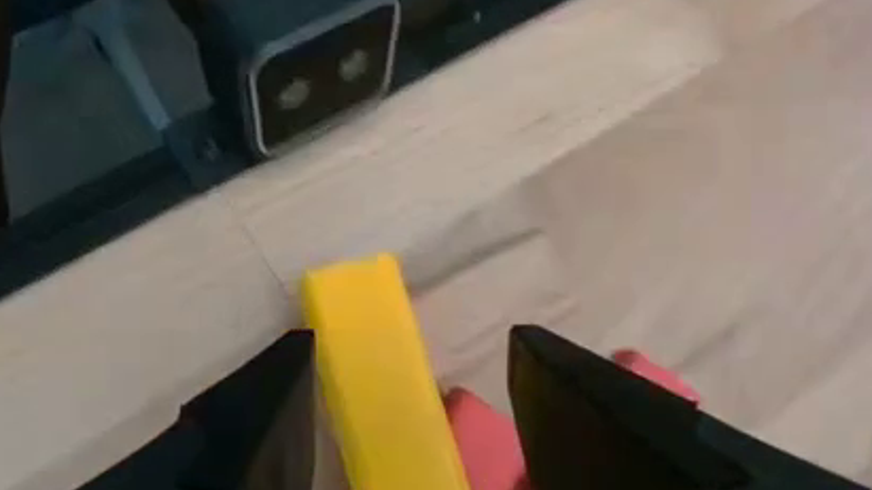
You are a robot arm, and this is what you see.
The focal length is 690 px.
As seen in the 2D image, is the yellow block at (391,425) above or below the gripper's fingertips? below
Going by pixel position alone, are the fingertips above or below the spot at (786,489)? above
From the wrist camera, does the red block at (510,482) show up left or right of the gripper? right
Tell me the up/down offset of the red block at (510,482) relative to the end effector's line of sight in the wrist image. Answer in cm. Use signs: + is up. -5.2
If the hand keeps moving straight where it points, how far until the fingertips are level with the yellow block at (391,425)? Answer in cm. 2.7
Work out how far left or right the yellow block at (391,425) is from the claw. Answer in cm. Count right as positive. -0.1
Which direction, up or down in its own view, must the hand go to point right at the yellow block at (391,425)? down
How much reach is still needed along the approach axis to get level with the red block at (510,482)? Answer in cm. 3.2
